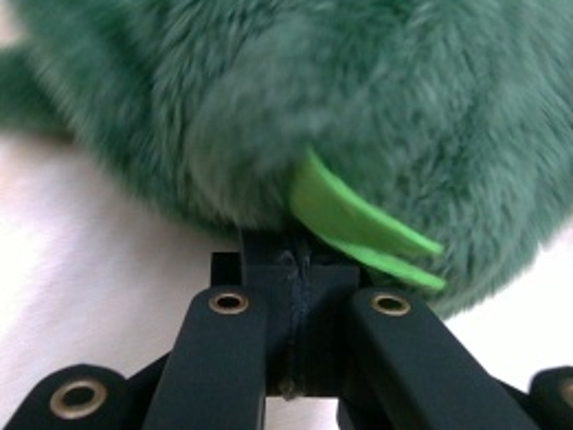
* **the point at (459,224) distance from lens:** 0.081 m
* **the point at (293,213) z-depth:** 0.083 m
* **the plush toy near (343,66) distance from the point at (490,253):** 0.040 m
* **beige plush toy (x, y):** not in this picture
